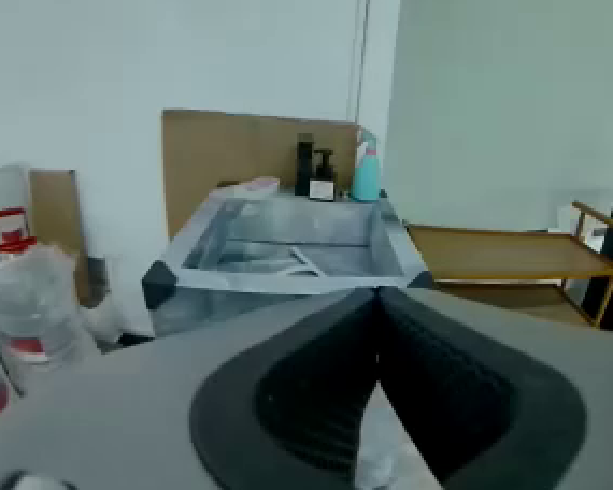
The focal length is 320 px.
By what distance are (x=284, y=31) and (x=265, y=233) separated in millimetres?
583

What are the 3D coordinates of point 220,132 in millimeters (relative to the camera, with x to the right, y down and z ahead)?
(-266, -323, 930)

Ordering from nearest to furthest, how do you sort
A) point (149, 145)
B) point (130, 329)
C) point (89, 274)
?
1. point (149, 145)
2. point (89, 274)
3. point (130, 329)

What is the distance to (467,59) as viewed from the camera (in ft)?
3.167

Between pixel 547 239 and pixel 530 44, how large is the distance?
79.0 centimetres

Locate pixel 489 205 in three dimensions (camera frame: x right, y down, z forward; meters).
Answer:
(0.797, -0.138, 1.294)

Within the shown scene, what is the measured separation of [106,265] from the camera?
1.205 m

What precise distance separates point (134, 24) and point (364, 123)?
77.2 centimetres

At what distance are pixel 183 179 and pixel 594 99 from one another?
5.784ft

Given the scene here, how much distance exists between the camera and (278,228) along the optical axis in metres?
0.922

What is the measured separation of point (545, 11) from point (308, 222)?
1.259 metres

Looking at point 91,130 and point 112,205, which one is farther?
point 112,205

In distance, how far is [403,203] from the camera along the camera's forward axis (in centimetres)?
127.6

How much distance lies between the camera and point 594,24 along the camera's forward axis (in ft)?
2.769

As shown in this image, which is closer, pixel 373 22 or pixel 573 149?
pixel 373 22

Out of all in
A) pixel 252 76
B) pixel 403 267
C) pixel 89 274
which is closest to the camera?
pixel 403 267

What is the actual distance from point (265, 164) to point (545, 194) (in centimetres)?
127.8

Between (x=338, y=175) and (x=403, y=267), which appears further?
(x=338, y=175)

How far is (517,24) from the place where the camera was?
2.887 feet

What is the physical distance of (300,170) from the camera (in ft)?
2.839

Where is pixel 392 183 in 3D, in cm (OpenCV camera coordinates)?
(33.5, -23.1, 123.1)

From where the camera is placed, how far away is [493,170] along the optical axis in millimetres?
1208

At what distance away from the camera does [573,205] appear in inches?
38.16
